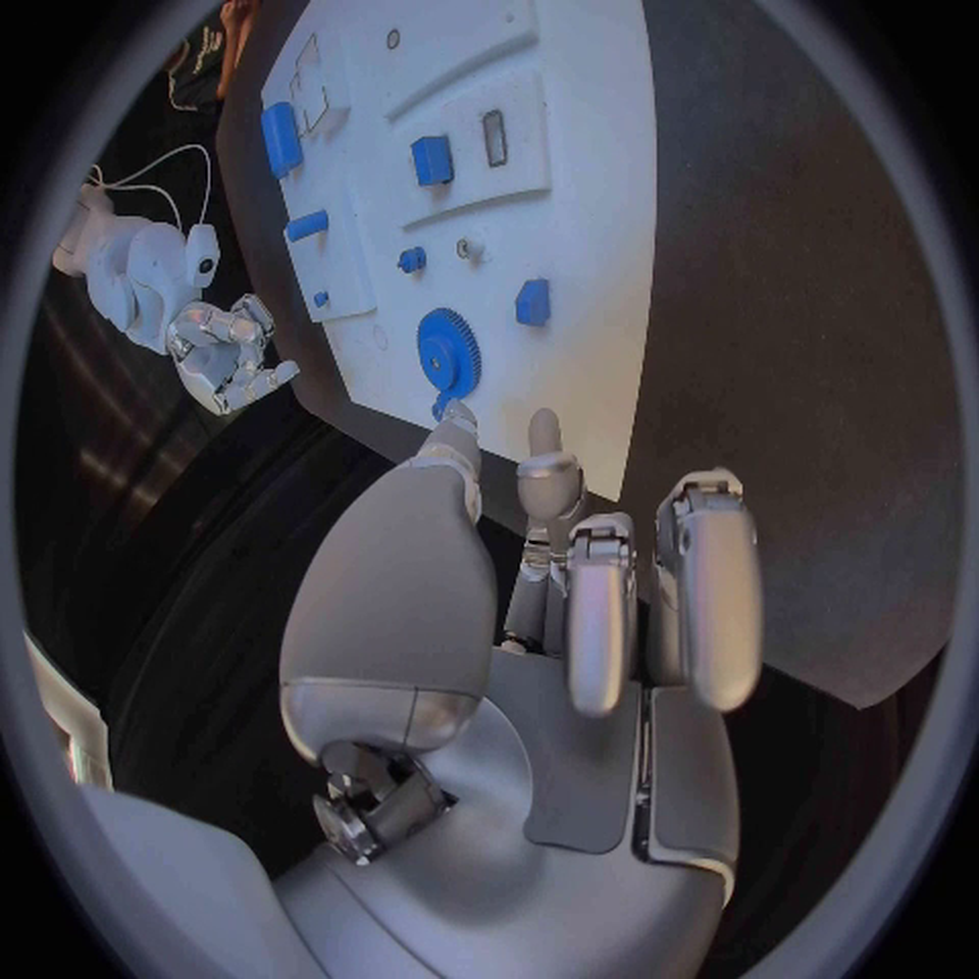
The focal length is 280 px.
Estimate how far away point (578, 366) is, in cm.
16.5
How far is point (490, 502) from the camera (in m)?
0.315
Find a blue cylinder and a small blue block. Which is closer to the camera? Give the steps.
Blue cylinder: at (315, 223), depth: about 17.3 cm
Small blue block: at (535, 296), depth: about 13.7 cm
Depths: 13.7 < 17.3
Answer: small blue block
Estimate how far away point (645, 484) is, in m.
0.183
